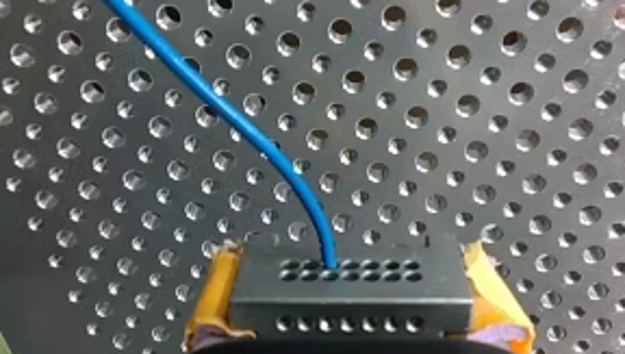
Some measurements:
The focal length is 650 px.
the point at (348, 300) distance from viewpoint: 108 mm
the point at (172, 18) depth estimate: 252 mm
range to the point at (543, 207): 269 mm
